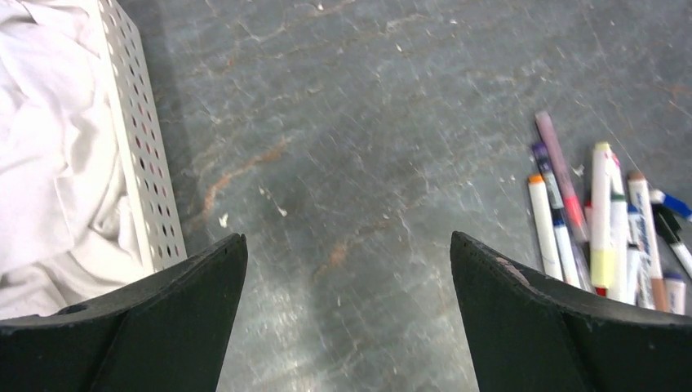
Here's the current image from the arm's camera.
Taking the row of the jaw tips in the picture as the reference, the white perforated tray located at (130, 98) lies above it.
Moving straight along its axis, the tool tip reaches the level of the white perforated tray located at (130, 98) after 0.123m.
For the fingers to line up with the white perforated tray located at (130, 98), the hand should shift 0.147m left.
